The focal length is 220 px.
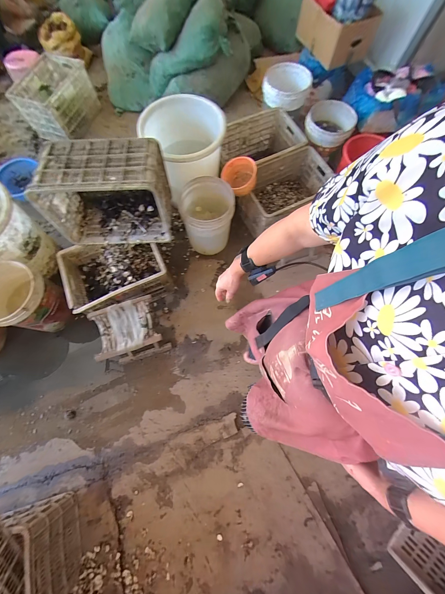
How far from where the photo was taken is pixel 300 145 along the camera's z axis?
4.547 feet

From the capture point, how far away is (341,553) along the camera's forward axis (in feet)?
3.44

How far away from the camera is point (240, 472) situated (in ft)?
3.79

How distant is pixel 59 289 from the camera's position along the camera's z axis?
4.428ft

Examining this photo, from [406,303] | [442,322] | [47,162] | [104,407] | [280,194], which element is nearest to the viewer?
[442,322]

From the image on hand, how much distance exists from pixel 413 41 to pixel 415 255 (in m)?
1.87

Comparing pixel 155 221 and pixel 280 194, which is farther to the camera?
pixel 280 194

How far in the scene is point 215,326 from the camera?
1419mm

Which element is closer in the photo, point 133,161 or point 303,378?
point 303,378

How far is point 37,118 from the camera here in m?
1.90

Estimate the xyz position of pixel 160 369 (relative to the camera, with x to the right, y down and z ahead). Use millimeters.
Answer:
(-377, 440, 1322)

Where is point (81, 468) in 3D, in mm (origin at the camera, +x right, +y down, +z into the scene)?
(-766, 924, 1153)

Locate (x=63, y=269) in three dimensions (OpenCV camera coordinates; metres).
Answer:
(-0.897, -0.150, 1.239)

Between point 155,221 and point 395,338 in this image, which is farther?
point 155,221

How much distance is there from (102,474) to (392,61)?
2.72 m

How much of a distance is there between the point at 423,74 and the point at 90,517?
2907mm

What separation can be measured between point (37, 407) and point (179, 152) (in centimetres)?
192.3

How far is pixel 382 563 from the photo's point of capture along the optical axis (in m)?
1.07

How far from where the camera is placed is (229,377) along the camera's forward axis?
4.306 ft

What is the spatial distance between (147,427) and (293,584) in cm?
100.4

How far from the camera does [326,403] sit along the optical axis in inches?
14.35

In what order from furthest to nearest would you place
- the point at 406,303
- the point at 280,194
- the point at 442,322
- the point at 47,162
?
1. the point at 280,194
2. the point at 47,162
3. the point at 406,303
4. the point at 442,322

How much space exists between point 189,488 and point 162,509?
0.545 feet
